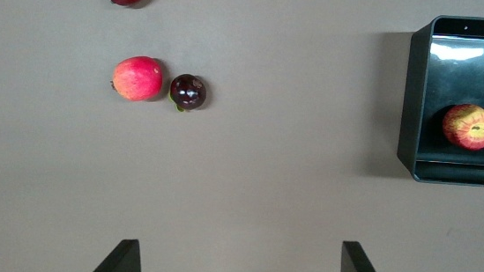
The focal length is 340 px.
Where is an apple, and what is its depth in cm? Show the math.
Location: (469, 126)
Opposite edges: (459, 146), (479, 107)
Size in pixels = sqrt((479 - 459)^2 + (146 - 107)^2) = 44 px
Physical size: about 6.8 cm
Depth = focal length * physical size / size in pixels = 340 * 6.8 / 44 = 52.5 cm
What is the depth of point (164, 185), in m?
0.646
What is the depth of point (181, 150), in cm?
63.3
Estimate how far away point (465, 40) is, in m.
0.567
